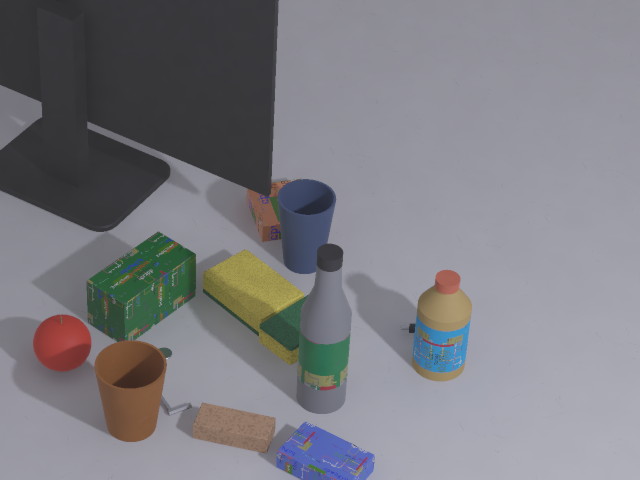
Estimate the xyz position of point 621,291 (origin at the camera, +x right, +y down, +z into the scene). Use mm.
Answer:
(390, 67, 2710)

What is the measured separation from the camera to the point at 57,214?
9.084 feet

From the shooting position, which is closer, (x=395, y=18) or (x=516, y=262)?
(x=516, y=262)

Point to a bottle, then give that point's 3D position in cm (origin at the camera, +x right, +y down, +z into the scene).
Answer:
(324,337), at (0.5, 11.3, 243.3)

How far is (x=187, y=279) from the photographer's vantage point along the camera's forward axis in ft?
8.628

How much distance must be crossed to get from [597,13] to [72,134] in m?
0.896

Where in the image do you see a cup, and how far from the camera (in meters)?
[304,222], 2.637 meters

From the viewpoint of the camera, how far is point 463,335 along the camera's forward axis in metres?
2.531

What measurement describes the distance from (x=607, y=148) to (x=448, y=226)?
296mm

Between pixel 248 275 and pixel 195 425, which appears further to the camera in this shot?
pixel 248 275

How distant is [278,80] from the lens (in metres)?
3.027

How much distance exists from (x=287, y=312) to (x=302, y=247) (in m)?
0.106

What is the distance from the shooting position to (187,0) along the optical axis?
254.1cm

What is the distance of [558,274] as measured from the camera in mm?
2730

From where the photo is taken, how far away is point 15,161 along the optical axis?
111.84 inches

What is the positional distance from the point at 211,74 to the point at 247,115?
67mm

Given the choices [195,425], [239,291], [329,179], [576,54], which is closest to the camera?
[195,425]

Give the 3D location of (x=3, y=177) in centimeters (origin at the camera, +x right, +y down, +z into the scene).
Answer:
(-42.5, -8.4, 281.3)

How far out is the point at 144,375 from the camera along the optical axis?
8.124ft
